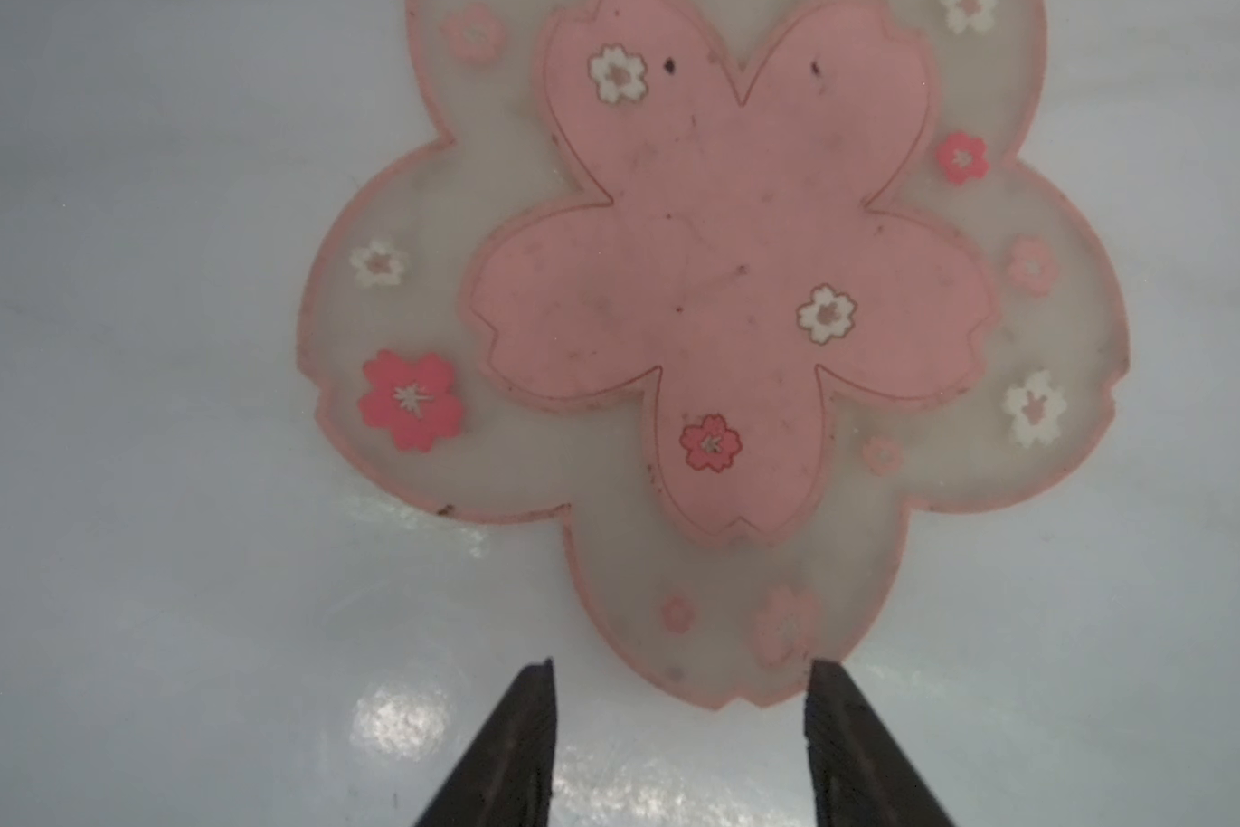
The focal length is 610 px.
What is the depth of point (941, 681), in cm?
12.1
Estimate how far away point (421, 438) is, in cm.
11.1
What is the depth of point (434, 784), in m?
0.112
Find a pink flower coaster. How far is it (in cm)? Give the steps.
Location: (720, 311)
Endpoints: (410, 154), (1118, 378)
Size in the image = √((1118 − 410)² + (378 − 154)²) = 743 px
Actual size ≈ 14.2 cm
Distance = focal length × actual size ÷ size in the image = 610 × 14.2 ÷ 743 = 11.7 cm
